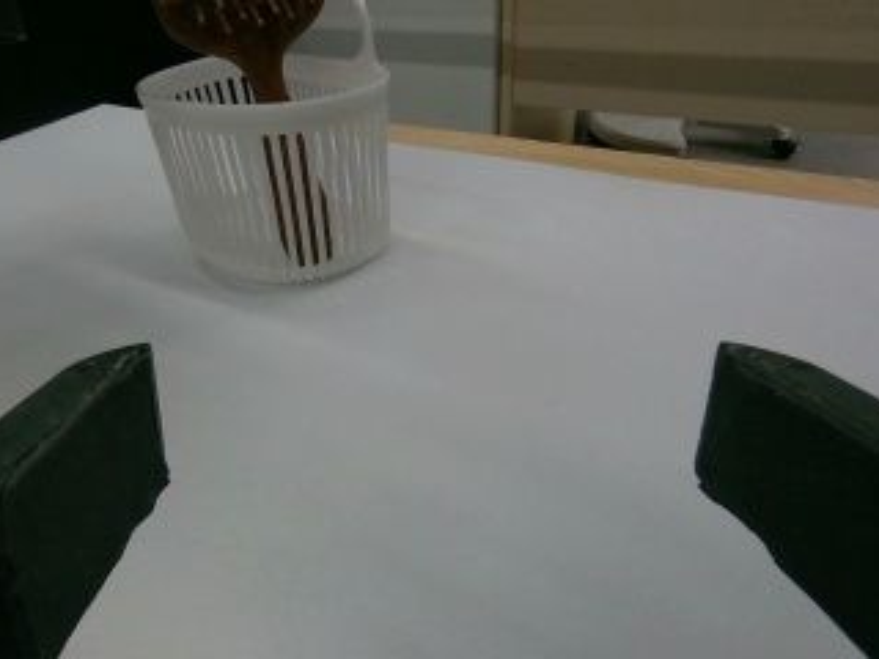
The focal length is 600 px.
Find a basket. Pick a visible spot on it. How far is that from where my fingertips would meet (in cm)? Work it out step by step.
Where the fingertips would meet: pixel (424, 374), depth ≈ 11.2 cm
Basket: pixel (278, 193), depth ≈ 28.3 cm
Forward = object depth - fingertip depth = 28.3 - 11.2 = 17.1 cm
Right of the fingertips ≈ -5.5 cm
Down from the fingertips ≈ -7.4 cm
Distance = sqrt(forward^2 + right^2 + down^2) = sqrt(17.1^2 + (-5.5)^2 + (-7.4)^2) = 19.4 cm
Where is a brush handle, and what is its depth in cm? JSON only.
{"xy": [265, 56], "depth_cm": 29.0}
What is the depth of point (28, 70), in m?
0.798
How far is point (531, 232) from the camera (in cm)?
35.1
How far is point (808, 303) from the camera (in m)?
0.274
